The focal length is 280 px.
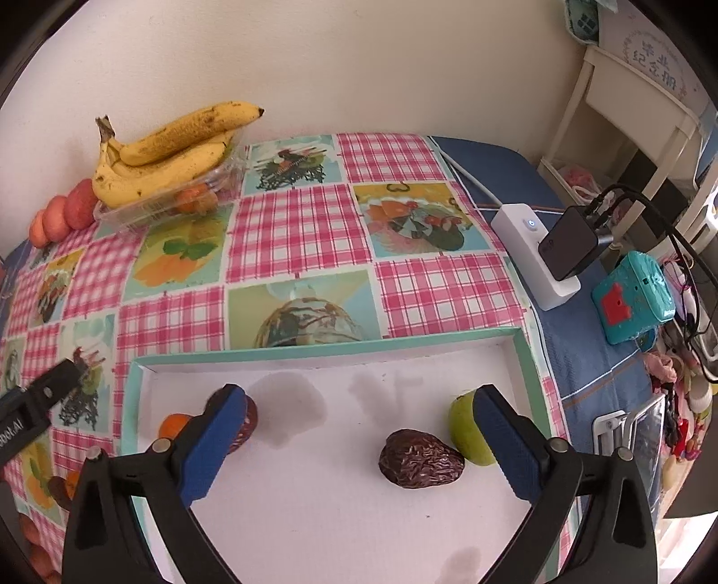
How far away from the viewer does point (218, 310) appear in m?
0.19

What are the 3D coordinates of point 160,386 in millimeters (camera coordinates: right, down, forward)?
(-149, 58, 164)

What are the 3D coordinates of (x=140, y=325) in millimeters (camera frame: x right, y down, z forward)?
(-187, 14, 184)

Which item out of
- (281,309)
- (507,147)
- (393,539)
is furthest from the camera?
(507,147)

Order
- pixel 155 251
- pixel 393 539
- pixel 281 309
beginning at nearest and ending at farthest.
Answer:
1. pixel 393 539
2. pixel 281 309
3. pixel 155 251

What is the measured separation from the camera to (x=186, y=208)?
0.773 ft

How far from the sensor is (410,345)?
17.3cm

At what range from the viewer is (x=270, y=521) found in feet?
0.43

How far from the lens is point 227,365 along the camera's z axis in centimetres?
16.7

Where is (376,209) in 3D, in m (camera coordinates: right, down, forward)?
(0.018, -0.096, 0.254)

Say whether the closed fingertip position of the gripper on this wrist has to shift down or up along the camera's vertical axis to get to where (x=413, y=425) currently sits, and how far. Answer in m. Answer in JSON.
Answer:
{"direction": "down", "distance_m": 0.040}

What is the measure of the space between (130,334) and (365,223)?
0.771ft

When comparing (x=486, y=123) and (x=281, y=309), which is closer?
(x=281, y=309)

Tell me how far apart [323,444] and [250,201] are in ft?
0.79

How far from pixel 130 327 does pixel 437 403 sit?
0.26 metres

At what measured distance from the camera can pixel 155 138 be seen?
18.5cm

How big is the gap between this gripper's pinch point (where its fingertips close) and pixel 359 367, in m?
0.05

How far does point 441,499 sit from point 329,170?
328 mm

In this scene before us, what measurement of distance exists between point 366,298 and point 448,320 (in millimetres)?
64

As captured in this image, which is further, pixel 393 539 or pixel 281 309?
pixel 281 309

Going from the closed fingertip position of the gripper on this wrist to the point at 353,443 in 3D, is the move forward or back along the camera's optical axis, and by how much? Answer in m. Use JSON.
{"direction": "forward", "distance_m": 0.030}

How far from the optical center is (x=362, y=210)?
0.826 ft

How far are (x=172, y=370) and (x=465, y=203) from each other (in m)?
0.32

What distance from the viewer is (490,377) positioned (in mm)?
183

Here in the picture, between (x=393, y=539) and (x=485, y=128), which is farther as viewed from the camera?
(x=485, y=128)

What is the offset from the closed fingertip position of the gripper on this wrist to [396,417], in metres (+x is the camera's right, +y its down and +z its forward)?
(0.024, 0.034, 0.039)

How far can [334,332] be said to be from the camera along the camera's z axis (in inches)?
7.62
